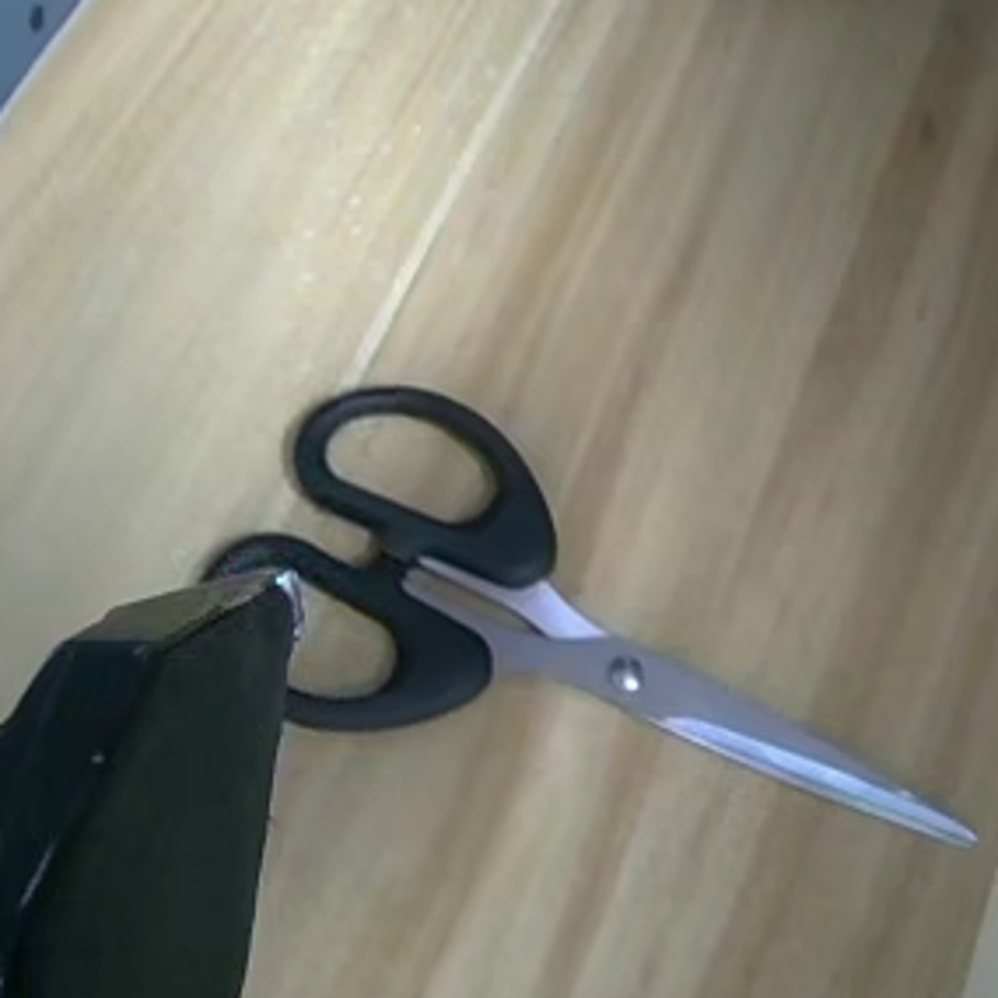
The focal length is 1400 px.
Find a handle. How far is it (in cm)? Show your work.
Position in the image: (506, 544)
Edges: (322, 405), (549, 569)
Size in the image = sqrt((549 - 322)^2 + (569 - 405)^2) = 280 px
Real size ≈ 5.3 cm
Distance from the camera = focal length * real size / size in the image = 1400 * 5.3 / 280 = 26.5 cm
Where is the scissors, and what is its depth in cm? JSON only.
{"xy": [428, 572], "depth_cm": 25.3}
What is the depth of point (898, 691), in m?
0.25
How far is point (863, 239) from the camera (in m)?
0.29
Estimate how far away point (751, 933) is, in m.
0.23
